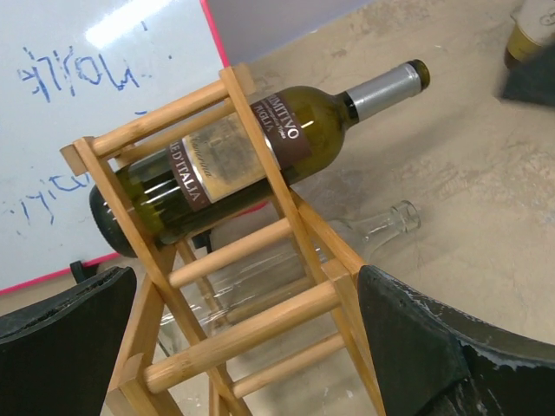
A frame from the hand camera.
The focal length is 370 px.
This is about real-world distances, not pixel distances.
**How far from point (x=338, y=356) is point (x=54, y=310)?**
0.322 metres

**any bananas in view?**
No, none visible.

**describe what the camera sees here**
A wooden rack holds a labelled wine bottle and a clear glass bottle, with a whiteboard behind and dark gripper fingers at the bottom edge.

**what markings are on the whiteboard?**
It has handwriting in blue marker.

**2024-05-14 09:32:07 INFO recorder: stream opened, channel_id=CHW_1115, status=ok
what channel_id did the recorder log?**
The logged channel_id is CHW_1115.

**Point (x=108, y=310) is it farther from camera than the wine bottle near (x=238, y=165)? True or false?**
false

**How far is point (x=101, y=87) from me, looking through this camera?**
0.365 metres

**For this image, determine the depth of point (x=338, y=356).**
0.367 metres

